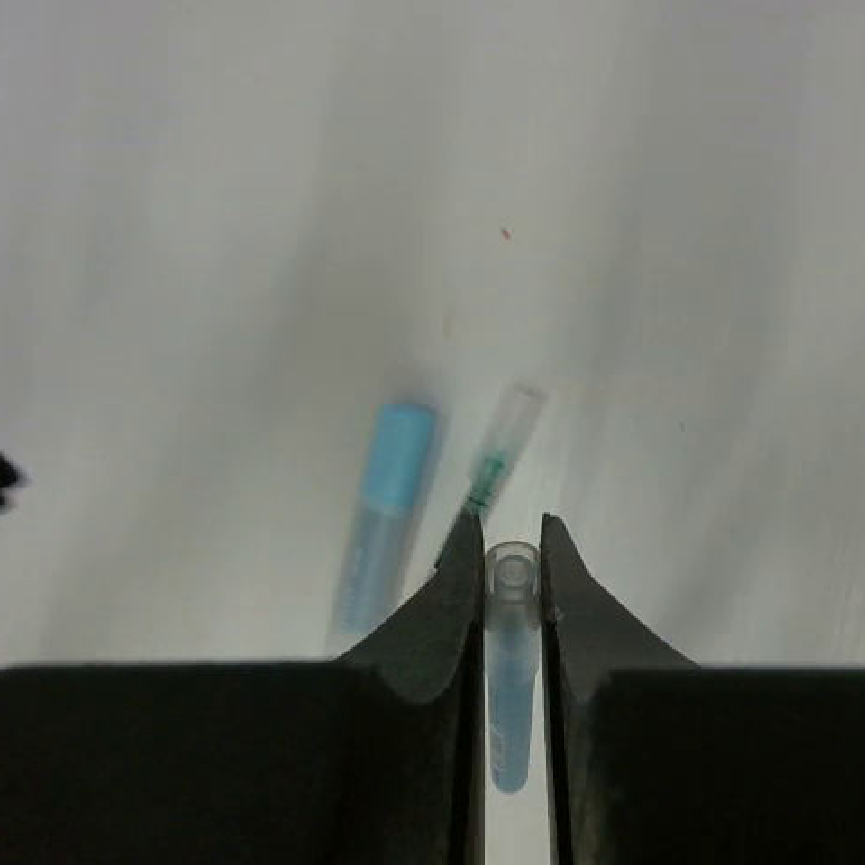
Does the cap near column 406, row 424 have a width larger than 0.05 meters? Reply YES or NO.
NO

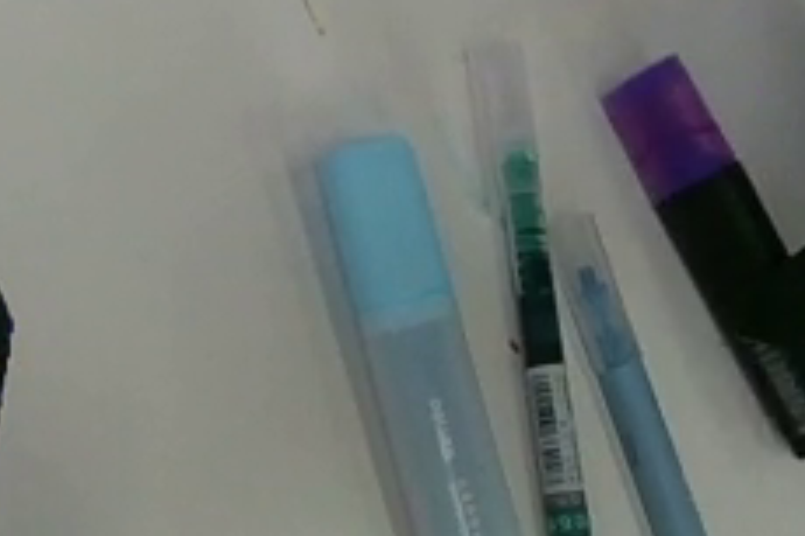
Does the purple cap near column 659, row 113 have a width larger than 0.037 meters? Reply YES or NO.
NO

